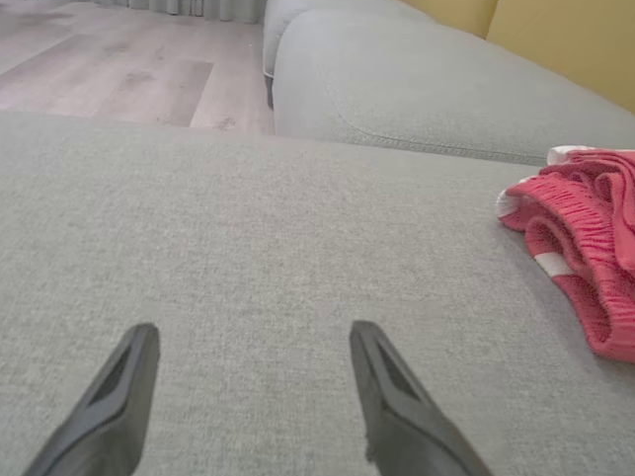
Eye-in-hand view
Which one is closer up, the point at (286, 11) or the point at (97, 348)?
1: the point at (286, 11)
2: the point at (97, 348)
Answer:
2: the point at (97, 348)
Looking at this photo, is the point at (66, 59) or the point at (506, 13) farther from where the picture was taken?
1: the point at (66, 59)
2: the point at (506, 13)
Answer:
1: the point at (66, 59)
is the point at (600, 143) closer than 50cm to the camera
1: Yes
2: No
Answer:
2: No
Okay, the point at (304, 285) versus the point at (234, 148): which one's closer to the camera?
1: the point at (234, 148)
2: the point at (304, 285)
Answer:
2: the point at (304, 285)
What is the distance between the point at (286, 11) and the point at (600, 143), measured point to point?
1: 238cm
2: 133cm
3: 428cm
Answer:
2: 133cm
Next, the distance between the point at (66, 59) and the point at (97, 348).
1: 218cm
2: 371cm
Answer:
1: 218cm
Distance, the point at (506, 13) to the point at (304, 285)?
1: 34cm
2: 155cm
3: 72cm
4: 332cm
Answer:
2: 155cm
